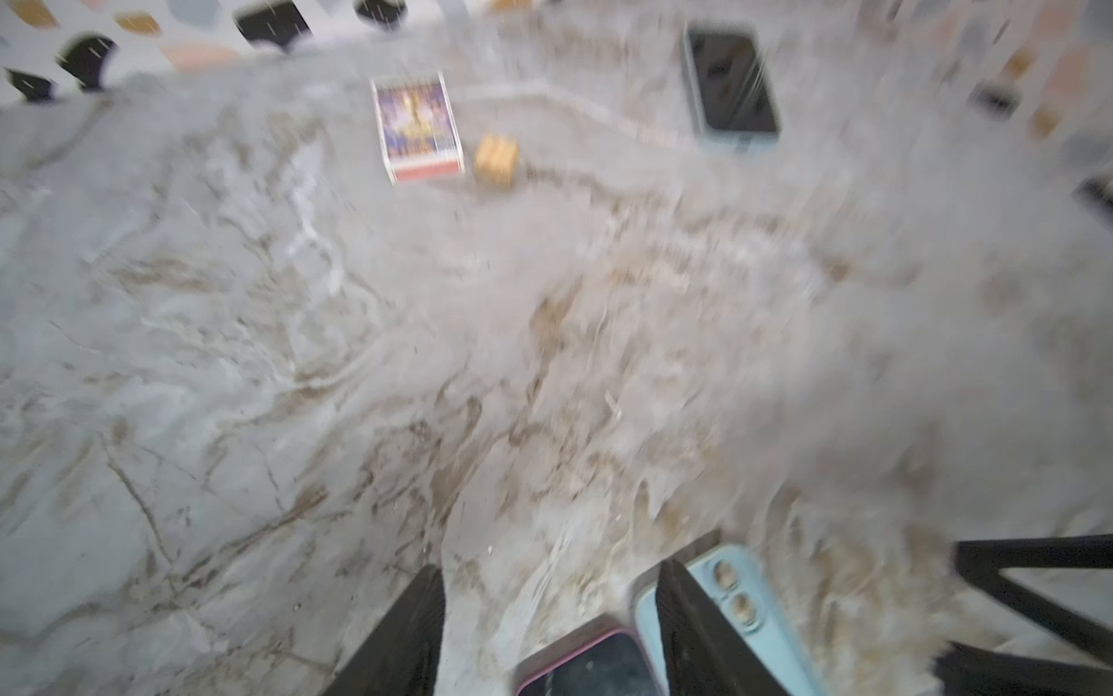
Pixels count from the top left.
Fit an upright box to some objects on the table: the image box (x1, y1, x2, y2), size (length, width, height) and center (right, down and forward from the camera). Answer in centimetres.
- small wooden cube: [474, 135, 519, 187]; [3.1, 3.1, 1.5]; [-4.8, -14.0, 32.2] cm

